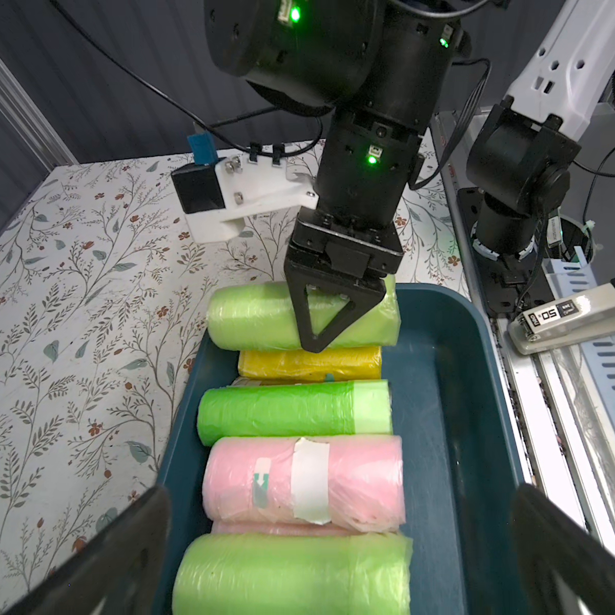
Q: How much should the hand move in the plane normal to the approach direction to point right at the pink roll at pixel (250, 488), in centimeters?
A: 5.5 left, then 10.8 down
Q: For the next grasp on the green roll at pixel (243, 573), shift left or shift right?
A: left
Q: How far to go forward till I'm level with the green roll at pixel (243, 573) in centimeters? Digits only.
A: 4.9
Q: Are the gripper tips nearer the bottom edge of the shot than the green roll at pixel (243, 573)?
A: no
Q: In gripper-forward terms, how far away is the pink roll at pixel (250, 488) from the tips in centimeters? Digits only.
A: 8.5
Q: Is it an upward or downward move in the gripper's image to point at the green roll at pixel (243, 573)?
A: down
